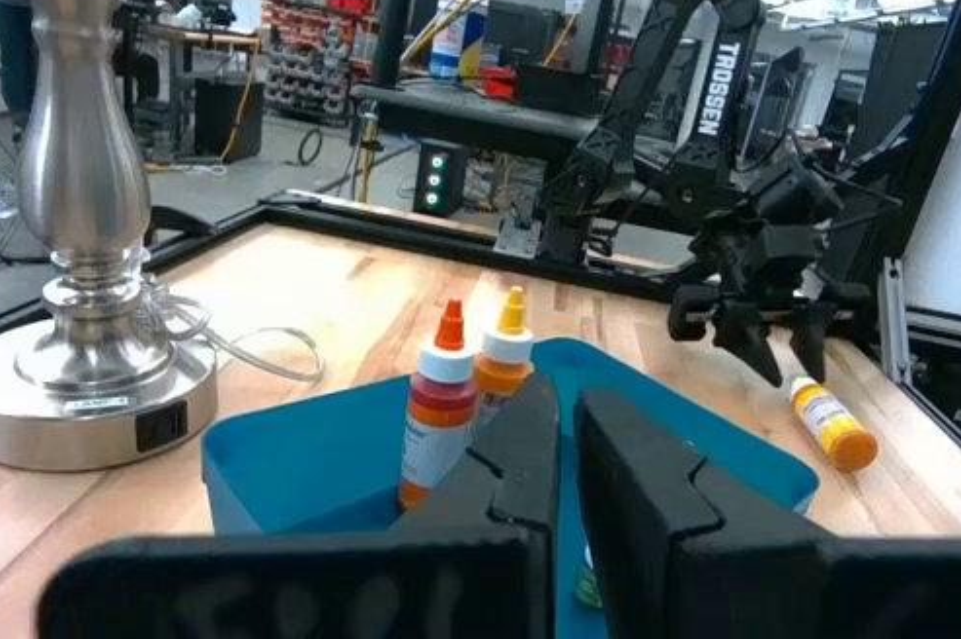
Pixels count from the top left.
> Sideways distance, fingertips to the orange-topped bottle at <443, 386>, in m? Reply in plain English.
0.05 m left or so.
> What is the forward (approach-axis) distance from the jaw tips to the orange-topped bottle at <443, 386>, in m? Reply in plain English.
0.19 m more.
